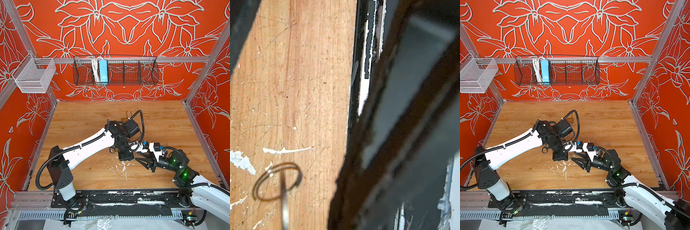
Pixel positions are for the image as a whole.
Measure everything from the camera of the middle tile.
Operator: Is the point at (261, 44) or the point at (450, 178) the nearer one?
Robot: point at (261, 44)
Operator: What distance is there between the point at (396, 25) and the point at (290, 69) (centimeters)?
Robot: 18.5
Operator: More than 10 cm between the camera and the point at (237, 147)?
Robot: yes
